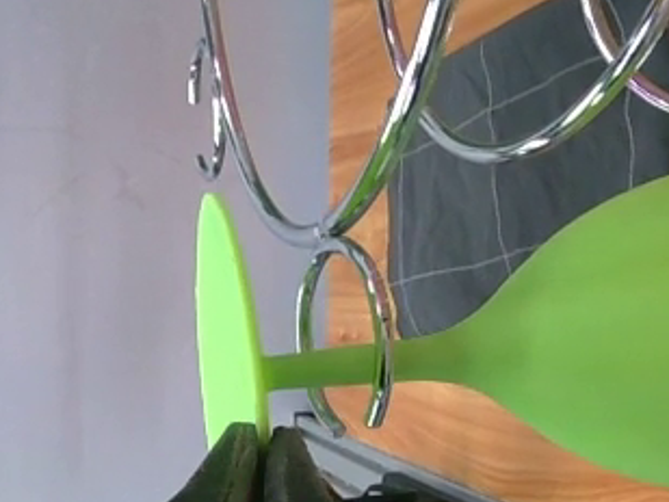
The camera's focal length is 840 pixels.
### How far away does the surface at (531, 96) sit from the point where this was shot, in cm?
47.0 cm

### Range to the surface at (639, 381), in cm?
16.4 cm

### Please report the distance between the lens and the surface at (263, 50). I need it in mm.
838 mm

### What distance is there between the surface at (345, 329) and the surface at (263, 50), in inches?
11.4 in

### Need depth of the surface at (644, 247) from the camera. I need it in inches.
6.8 in

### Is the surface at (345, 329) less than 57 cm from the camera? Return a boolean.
false

